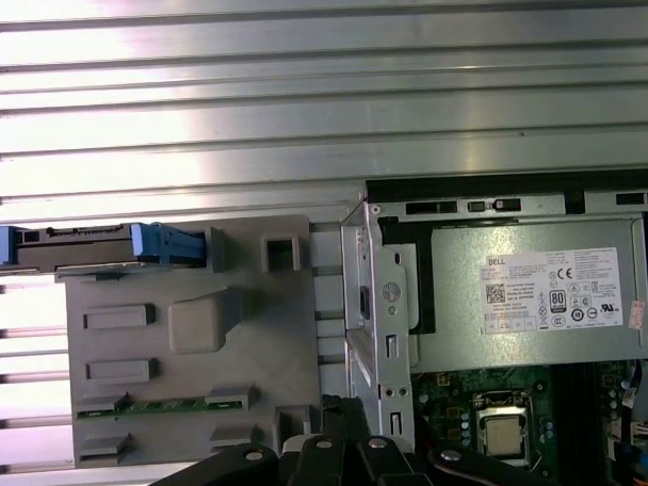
Range to the point at [423, 222]? A rough figure will do. Reply in plain English. Answer: 9 inches from the camera.
Range to the point at [262, 291]? A rough figure will do. Reply in plain English. Answer: 15 inches from the camera.
Range to the point at [549, 292]? A rough figure will do. Reply in plain English. Answer: 9 inches from the camera.
Range to the point at [177, 83]? A rough figure will do. Reply in plain English. Answer: 15 inches from the camera.
Range to the point at [509, 187]? A rough figure will do. Reply in plain English. Answer: 9 inches from the camera.
Range to the point at [20, 393]? A rough figure will do. Reply in plain English. Answer: 14 inches from the camera.
Report the depth value at the point at [467, 91]. A rough figure will do. Reply in plain English. Answer: 16 inches, roughly.
How far is the point at [20, 393] to the point at [262, 291]? A rough figure will do. Reply in plain English. Answer: Best guess: 9 inches.
